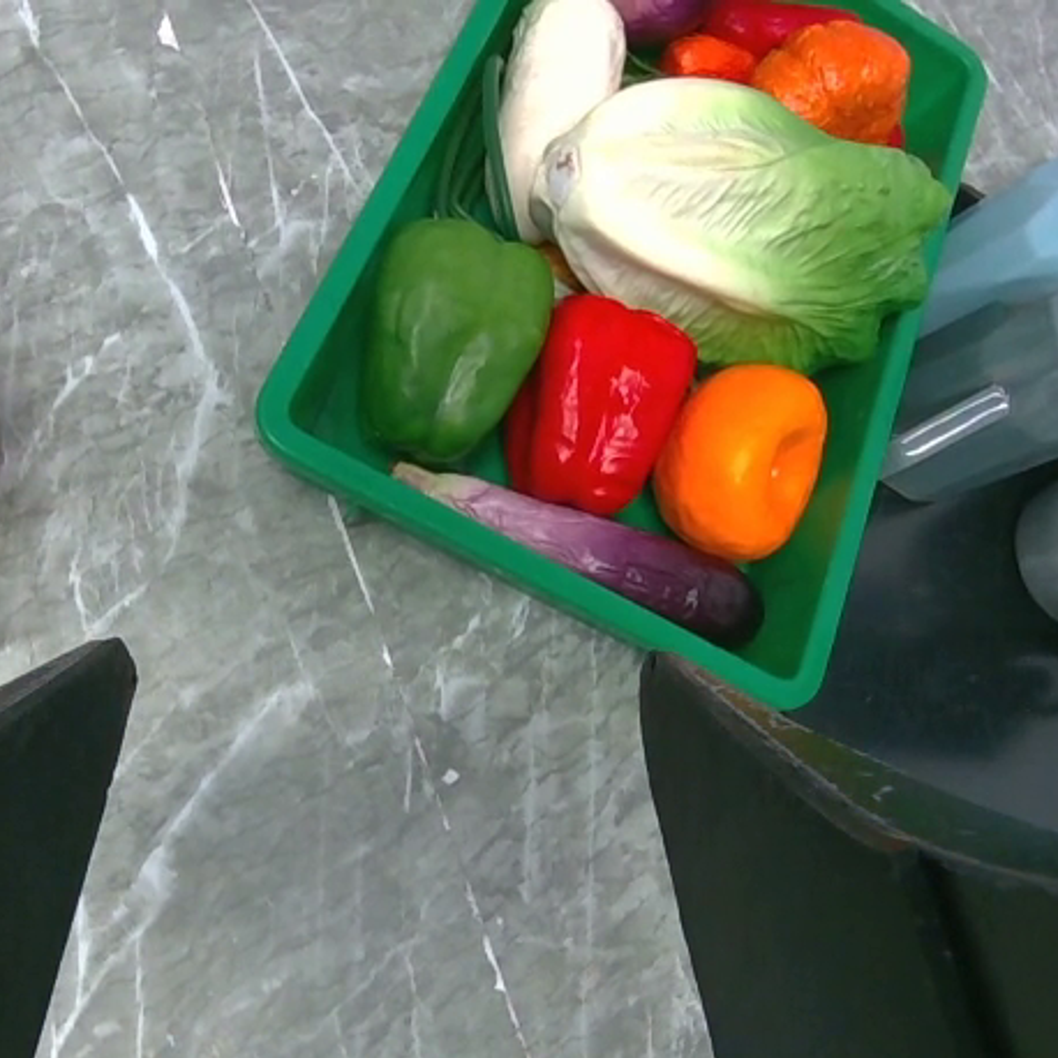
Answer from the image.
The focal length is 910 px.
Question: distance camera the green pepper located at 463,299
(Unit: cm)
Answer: 34.2 centimeters

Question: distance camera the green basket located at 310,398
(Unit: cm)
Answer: 35.5 centimeters

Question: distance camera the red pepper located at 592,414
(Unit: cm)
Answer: 35.9 centimeters

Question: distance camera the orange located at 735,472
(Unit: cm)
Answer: 36.5 centimeters

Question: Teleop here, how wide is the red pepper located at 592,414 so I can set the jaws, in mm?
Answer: 60 millimeters

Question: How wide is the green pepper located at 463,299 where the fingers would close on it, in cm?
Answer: 6.4 centimeters

